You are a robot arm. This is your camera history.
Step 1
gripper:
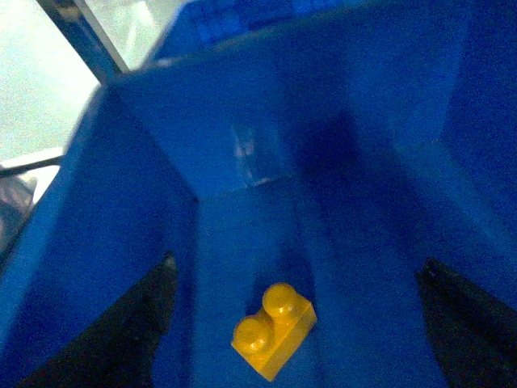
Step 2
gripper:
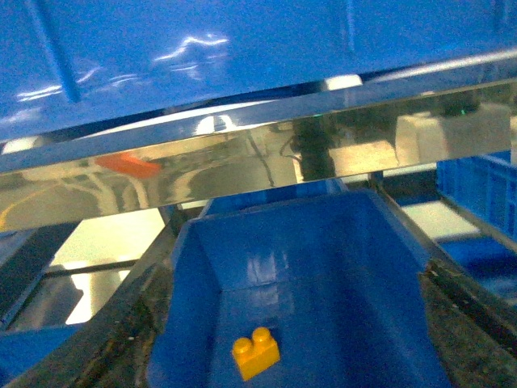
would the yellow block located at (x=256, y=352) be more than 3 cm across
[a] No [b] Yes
[b]
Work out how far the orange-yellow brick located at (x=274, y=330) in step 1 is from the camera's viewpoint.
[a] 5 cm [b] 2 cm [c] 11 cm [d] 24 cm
[d]
